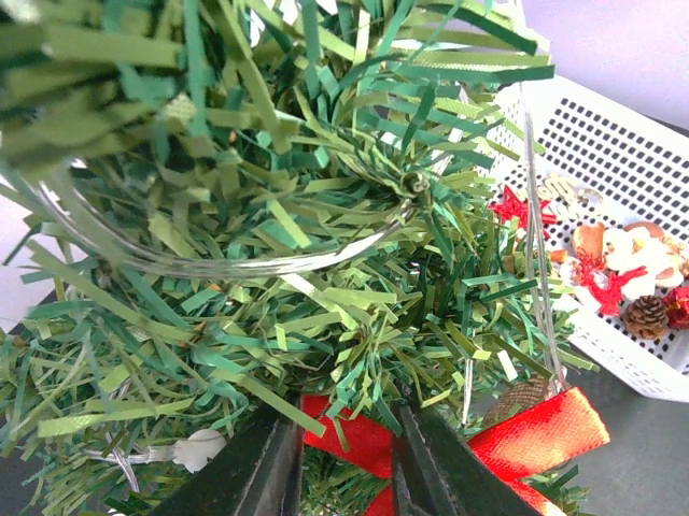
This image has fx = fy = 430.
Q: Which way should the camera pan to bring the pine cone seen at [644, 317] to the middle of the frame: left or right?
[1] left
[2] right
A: [2] right
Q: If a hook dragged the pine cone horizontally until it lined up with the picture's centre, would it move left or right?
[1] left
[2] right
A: [1] left
